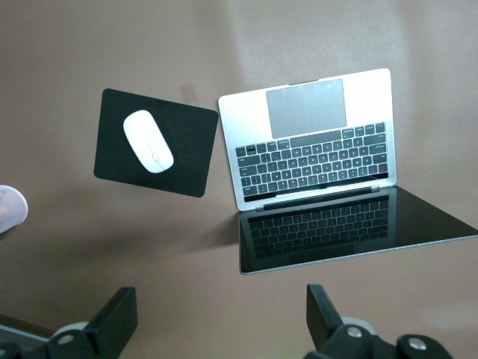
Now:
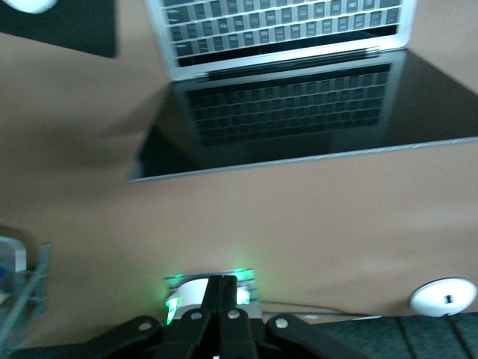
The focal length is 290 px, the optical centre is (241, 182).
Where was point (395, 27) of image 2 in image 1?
[386, 173]
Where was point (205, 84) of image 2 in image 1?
[261, 212]
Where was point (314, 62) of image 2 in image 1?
[337, 196]
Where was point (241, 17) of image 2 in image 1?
[287, 171]
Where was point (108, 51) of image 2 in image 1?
[198, 193]
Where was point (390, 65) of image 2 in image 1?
[387, 196]
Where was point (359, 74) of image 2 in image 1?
[368, 202]
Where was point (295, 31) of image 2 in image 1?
[322, 178]
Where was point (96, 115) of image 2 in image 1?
[180, 236]
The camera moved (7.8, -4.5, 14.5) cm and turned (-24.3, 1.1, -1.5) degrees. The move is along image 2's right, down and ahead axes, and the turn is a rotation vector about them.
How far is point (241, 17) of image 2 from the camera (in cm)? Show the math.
Match in image 1: (287, 171)
Lens distortion: small
Corrected for the turn = (287, 171) rotated by (24.3, -1.1, 1.5) degrees = (288, 39)
Parallax in x = 288 − 241 = 47 px
Pixels from centre = 288 − 241 = 47 px
Depth = (focal length × move right − pixels from centre × move ahead) / parallax = (290 × 7.8 − 47 × 14.5) / 47 = (2262 − 681.5) / 47 = 1580.5 / 47 = 33.6 cm
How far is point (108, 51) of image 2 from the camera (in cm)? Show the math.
Match in image 1: (198, 193)
Lens distortion: small
Corrected for the turn = (198, 193) rotated by (24.3, -1.1, 1.5) degrees = (190, 63)
Parallax in x = 190 − 108 = 82 px
Pixels from centre = 190 − 241 = -51 px
Depth = (focal length × move right − pixels from centre × move ahead) / parallax = (290 × 7.8 − (-51) × 14.5) / 82 = (2262 − (-739.5)) / 82 = 3001.5 / 82 = 36.6 cm
